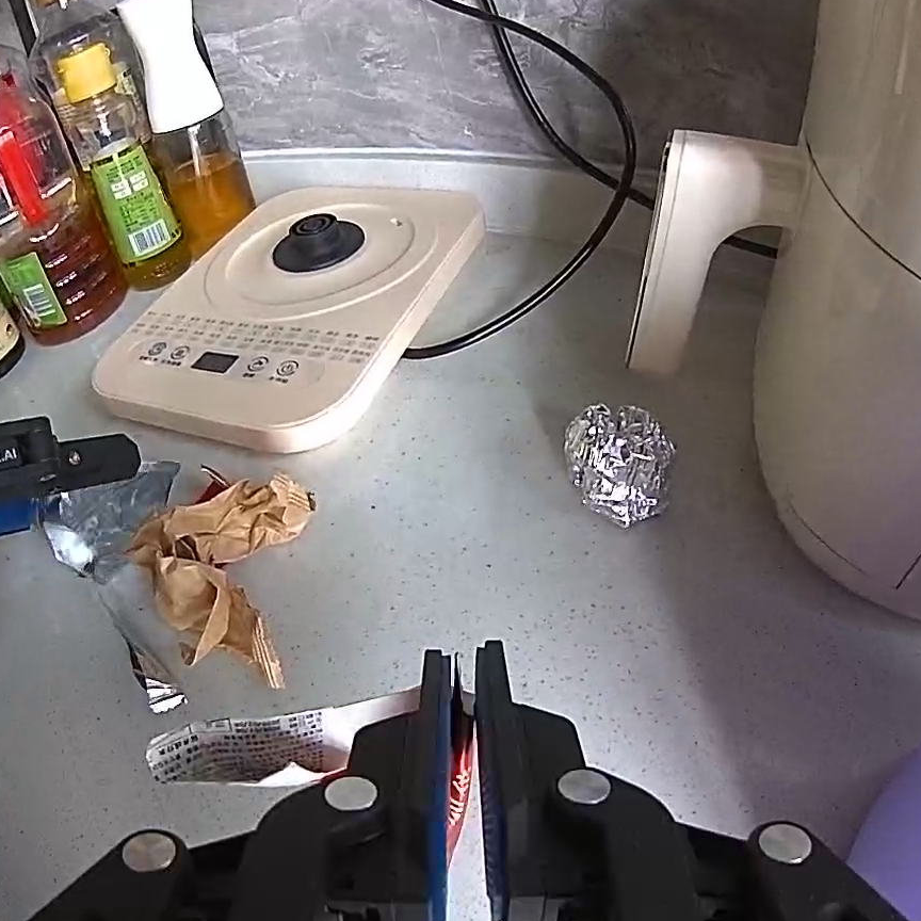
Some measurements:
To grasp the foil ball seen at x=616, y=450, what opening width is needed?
41 millimeters
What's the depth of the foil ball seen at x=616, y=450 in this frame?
233 millimeters
